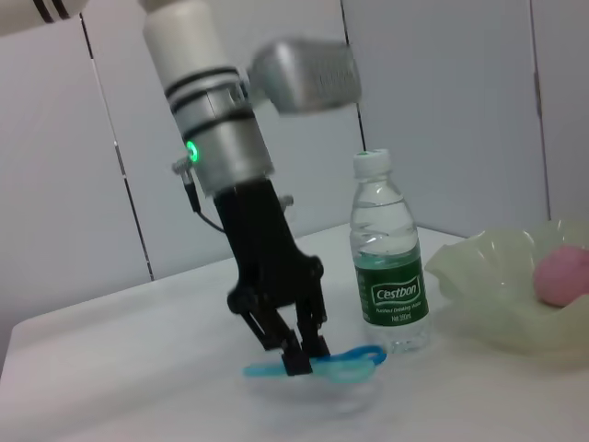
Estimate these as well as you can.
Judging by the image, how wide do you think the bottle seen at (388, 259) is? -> 5.8 cm
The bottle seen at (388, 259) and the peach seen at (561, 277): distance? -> 16.7 cm
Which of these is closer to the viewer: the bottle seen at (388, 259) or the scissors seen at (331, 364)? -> the scissors
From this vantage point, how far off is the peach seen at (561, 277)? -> 50.9 cm
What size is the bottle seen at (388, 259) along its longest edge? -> 17.6 cm
